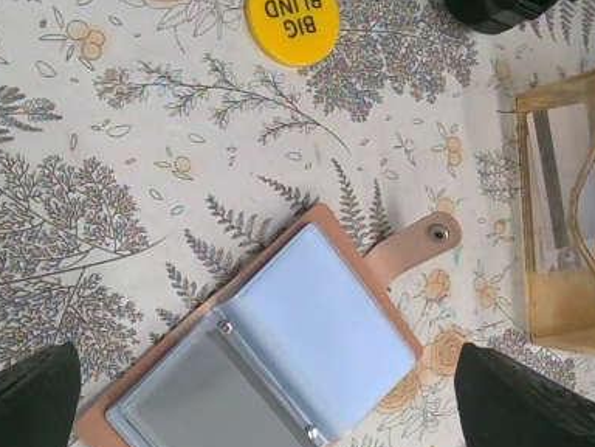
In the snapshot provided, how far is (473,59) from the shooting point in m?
0.399

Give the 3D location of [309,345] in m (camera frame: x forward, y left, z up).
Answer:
(0.321, -0.005, -0.060)

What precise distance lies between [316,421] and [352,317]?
0.179 feet

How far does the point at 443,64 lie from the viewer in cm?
38.8

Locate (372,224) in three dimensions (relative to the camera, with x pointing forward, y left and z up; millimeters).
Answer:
(360, -40, -1)

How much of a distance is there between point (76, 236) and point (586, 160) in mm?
316

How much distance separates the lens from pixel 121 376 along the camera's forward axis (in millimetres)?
291

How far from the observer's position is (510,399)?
116 mm

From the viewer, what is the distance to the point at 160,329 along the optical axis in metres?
0.301

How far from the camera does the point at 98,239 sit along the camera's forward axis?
29.0 cm

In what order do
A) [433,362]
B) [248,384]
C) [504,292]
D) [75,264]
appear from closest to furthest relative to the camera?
1. [75,264]
2. [248,384]
3. [433,362]
4. [504,292]

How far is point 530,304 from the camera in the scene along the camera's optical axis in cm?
41.2

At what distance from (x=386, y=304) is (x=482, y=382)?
21.3cm

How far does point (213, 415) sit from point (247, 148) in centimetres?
12.7

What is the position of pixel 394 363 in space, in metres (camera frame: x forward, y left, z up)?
(0.340, -0.050, -0.073)

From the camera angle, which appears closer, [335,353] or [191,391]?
[191,391]

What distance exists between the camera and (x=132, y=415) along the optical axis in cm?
27.7

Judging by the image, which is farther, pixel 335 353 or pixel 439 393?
pixel 439 393

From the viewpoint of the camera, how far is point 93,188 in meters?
0.290

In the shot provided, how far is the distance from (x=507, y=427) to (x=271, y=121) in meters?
0.239

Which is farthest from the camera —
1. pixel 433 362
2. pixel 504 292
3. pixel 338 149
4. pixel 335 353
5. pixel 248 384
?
pixel 504 292

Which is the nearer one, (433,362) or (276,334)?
(276,334)

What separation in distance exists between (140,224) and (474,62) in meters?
0.221
